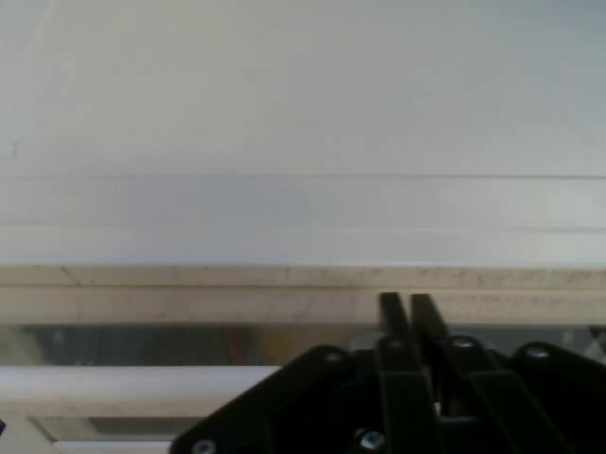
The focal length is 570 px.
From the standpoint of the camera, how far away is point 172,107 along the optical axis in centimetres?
31.7

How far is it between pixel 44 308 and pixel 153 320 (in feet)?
0.165

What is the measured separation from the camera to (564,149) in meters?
0.301

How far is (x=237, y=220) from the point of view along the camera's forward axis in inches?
10.62

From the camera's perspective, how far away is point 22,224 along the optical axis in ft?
0.867

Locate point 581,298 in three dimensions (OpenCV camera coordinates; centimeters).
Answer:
(13.2, 3.4, 27.5)

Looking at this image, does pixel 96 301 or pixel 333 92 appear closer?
pixel 96 301

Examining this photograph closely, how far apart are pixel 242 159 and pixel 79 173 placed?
81 mm

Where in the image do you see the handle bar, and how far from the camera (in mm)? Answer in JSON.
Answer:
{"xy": [124, 389], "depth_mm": 235}

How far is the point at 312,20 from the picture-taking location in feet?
1.194

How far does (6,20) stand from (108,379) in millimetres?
250

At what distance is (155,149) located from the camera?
297 mm

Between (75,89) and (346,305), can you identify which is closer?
(346,305)

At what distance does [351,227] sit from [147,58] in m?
0.168

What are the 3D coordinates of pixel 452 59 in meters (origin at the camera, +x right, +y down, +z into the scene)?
(0.088, -0.100, 0.343)

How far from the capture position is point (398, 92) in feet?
1.071

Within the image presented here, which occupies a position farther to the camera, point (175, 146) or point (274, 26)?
point (274, 26)

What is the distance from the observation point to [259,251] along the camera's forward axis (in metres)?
0.259
